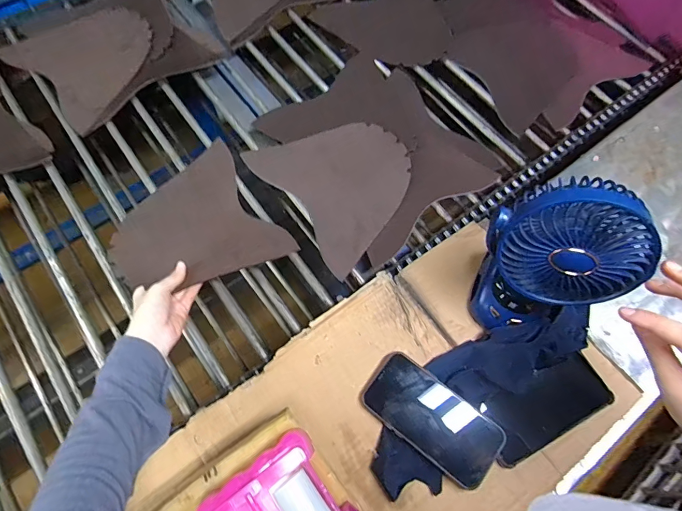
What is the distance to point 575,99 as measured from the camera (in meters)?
0.72

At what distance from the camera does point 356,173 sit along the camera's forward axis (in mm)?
626

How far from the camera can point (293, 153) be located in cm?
63.0

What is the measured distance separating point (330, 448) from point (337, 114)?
20.02 inches

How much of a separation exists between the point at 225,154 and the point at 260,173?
0.236 ft

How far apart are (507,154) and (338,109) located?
29.1 cm

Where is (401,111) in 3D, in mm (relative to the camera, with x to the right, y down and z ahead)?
(102, -245, 672)

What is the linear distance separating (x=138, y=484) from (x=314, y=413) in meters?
0.21

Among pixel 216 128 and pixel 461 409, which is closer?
pixel 461 409

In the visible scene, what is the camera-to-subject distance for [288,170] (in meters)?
0.62

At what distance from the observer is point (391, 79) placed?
0.70m

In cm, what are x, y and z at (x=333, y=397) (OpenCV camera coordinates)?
(-0.9, 17.5, 48.8)

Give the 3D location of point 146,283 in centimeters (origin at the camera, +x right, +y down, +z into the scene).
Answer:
(-25.8, 3.7, 52.6)

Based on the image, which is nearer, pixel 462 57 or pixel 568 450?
pixel 568 450

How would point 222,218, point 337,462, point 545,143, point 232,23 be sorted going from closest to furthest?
1. point 337,462
2. point 222,218
3. point 545,143
4. point 232,23

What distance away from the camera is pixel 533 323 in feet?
1.58

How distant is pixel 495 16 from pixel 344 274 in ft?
1.93

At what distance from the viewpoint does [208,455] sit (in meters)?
0.46

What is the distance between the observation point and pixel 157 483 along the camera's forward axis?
44.8 centimetres

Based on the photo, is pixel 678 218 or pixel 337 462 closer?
pixel 337 462

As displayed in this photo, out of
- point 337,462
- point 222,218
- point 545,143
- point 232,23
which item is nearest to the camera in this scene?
point 337,462

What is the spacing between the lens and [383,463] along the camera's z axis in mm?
447

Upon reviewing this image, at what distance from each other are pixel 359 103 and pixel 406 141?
0.366 ft
